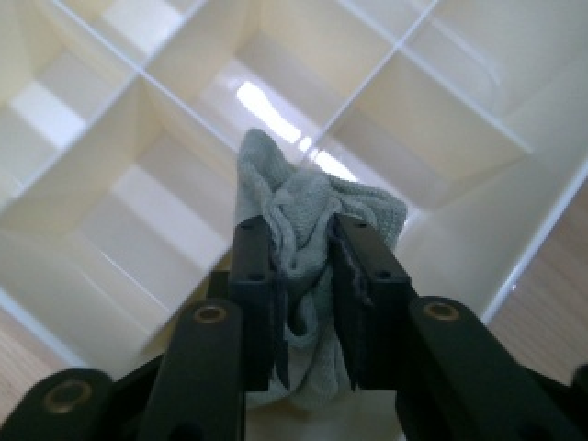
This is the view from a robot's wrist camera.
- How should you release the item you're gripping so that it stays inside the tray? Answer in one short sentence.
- Lower it into a compartment before opening your jaws.
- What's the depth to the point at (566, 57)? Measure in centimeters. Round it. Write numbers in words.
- sixteen centimetres
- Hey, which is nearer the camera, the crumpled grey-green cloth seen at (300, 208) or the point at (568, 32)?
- the crumpled grey-green cloth seen at (300, 208)
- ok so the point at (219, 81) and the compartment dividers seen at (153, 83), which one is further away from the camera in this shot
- the point at (219, 81)
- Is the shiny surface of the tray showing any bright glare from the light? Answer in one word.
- Yes
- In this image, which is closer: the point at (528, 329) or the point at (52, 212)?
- the point at (52, 212)
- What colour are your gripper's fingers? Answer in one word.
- Black
